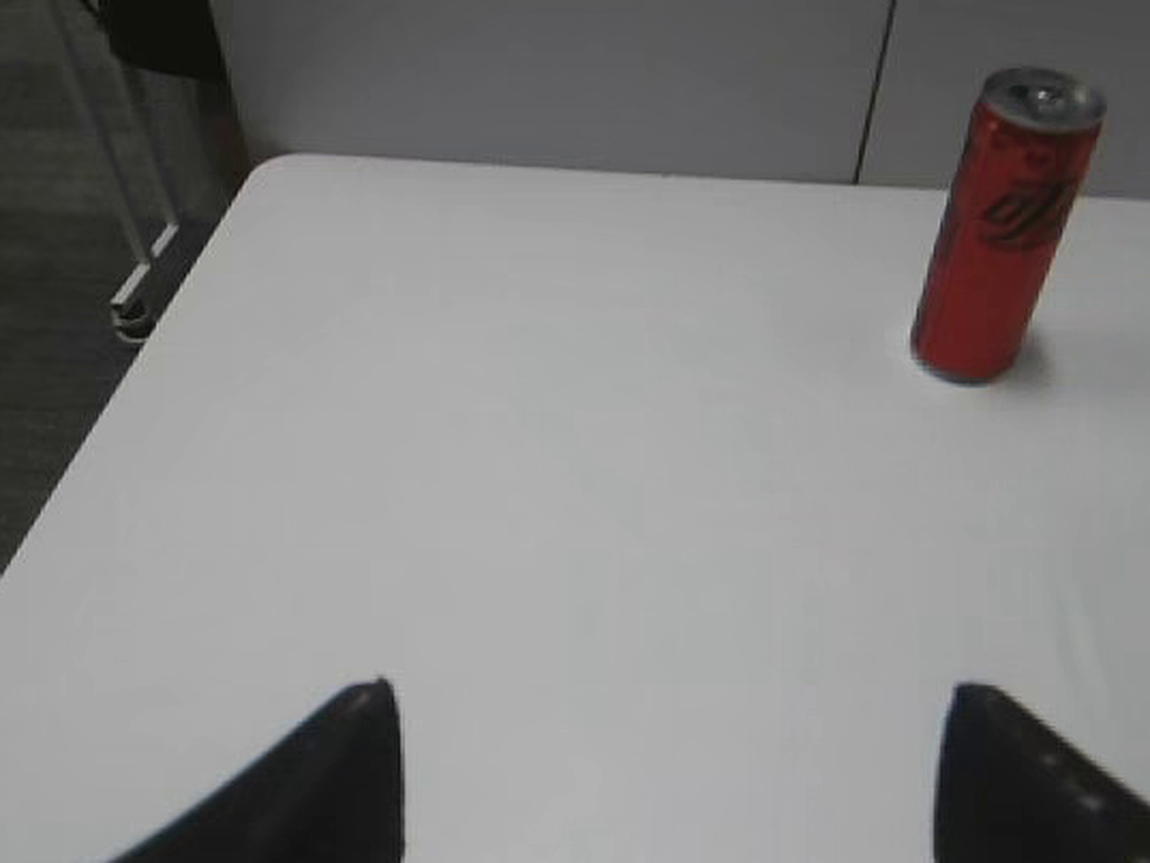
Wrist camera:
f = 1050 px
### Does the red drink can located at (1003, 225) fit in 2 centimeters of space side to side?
No.

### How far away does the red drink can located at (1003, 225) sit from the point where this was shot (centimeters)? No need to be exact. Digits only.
48

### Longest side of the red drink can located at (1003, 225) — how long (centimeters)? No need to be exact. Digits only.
15

